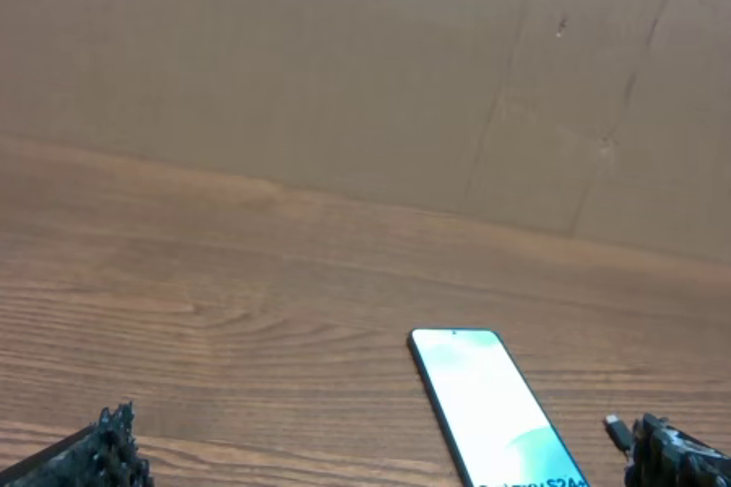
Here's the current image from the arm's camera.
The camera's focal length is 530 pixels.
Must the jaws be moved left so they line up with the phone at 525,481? No.
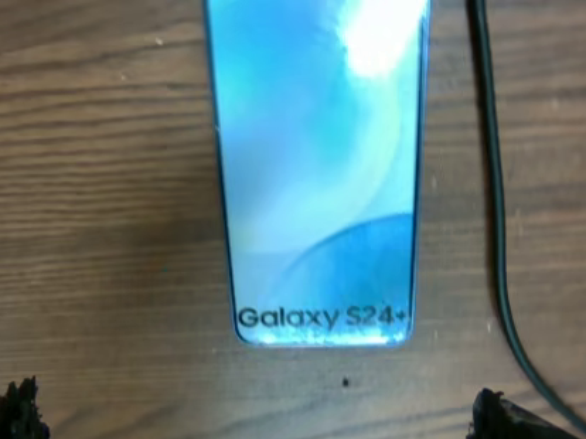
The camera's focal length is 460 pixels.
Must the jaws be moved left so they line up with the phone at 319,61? No.
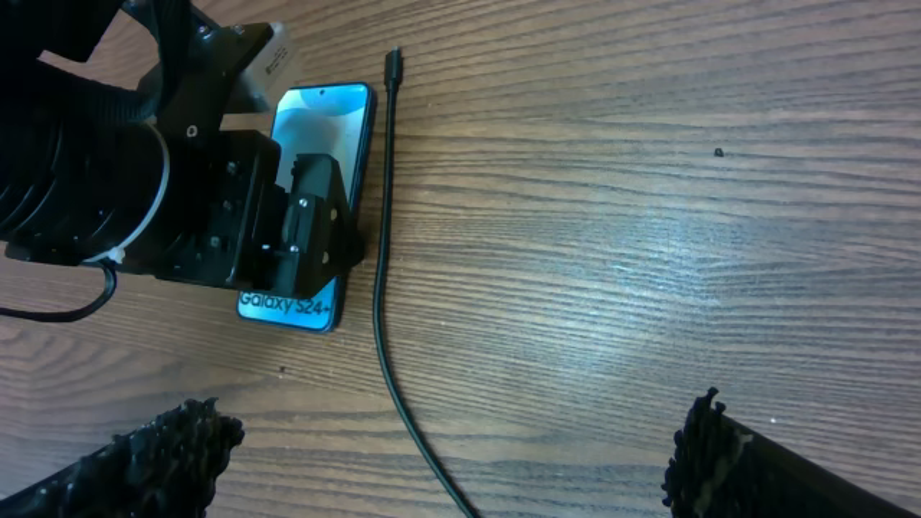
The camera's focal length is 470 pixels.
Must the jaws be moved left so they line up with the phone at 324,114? Yes.
